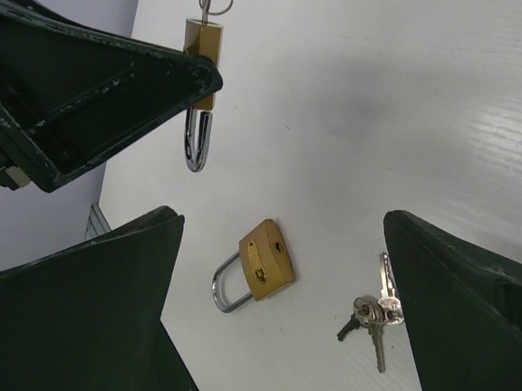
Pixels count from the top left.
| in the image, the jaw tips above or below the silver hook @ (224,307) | Above |
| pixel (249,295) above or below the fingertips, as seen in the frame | Below |
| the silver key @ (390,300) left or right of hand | Right |
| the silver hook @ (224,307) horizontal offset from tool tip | Left 61 millimeters |
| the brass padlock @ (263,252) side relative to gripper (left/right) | Left |
